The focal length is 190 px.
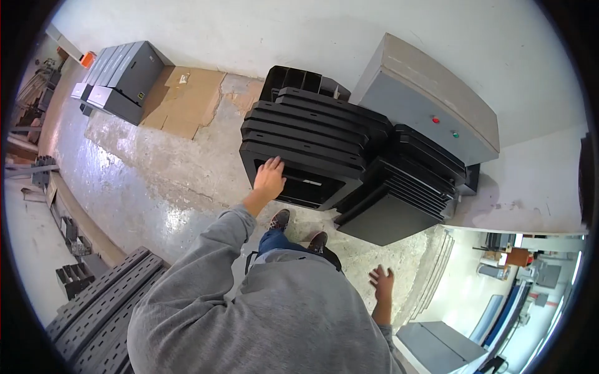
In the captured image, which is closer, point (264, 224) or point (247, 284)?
point (247, 284)

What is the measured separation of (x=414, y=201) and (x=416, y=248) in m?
0.86

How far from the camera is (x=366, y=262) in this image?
1.37m

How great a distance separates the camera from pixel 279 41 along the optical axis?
3.064 ft

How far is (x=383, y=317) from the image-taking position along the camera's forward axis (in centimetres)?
39.9

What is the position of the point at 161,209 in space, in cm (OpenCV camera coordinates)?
(-108.9, 22.6, 121.7)

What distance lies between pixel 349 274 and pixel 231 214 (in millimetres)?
1260

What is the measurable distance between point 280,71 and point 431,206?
115.0 cm

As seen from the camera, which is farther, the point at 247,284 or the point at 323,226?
the point at 323,226

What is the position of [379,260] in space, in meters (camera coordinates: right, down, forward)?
(0.642, 0.644, 1.372)

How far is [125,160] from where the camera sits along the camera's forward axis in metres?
1.24

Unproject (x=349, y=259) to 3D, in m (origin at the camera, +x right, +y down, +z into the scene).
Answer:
(0.375, 0.601, 1.362)

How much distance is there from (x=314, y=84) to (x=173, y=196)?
50.25 inches

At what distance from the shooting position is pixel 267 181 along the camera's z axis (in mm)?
543

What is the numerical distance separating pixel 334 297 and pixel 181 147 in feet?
4.93

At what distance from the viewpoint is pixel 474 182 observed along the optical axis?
1.08 m

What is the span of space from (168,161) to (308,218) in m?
1.20

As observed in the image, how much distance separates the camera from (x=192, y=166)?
1299 millimetres

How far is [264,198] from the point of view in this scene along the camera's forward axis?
511mm

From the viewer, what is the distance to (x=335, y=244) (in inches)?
52.78
